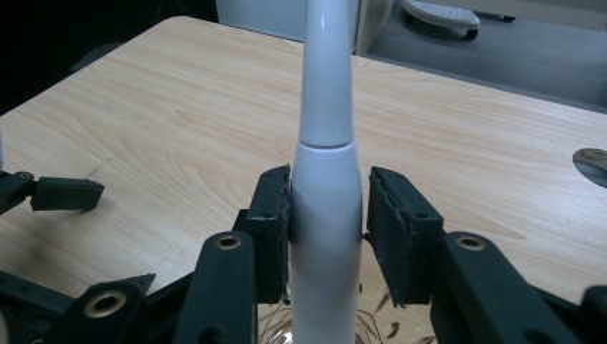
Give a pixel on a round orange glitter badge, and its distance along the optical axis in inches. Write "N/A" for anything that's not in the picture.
N/A
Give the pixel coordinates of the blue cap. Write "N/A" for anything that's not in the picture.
N/A
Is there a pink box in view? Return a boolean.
false
Tell me which of the surface at column 252, row 80 and the slim white plastic toothbrush-like handle is more distant from the lens. Write "N/A" for anything that's not in the picture.
the surface at column 252, row 80
